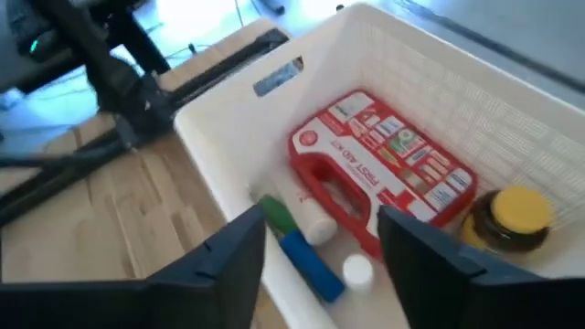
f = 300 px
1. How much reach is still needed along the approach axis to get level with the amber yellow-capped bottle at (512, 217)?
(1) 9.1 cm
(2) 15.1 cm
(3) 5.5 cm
2
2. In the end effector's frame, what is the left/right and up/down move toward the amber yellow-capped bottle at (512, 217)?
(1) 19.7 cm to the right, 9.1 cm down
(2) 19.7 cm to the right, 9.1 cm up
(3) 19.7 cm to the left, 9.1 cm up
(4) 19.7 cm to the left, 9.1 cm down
1
